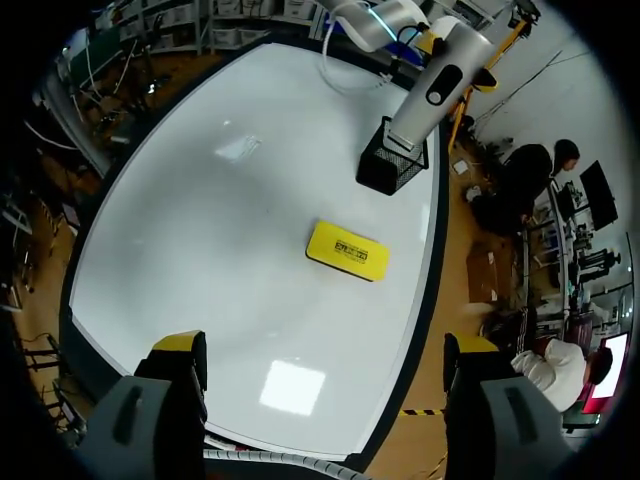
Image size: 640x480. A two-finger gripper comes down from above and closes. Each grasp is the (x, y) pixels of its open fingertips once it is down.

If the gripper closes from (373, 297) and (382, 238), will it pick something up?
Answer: No

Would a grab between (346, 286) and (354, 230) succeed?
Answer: Yes

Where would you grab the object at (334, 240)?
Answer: [[340, 282], [346, 228]]

